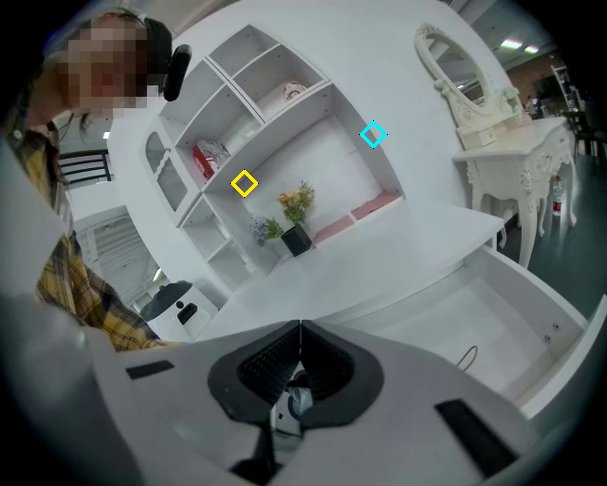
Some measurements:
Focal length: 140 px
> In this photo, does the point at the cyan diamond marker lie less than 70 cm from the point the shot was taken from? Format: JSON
{"estimate": true}
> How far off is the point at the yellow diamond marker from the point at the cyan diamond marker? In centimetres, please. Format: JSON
{"estimate_cm": 66.6}
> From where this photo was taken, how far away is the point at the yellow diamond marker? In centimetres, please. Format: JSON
{"estimate_cm": 73.7}
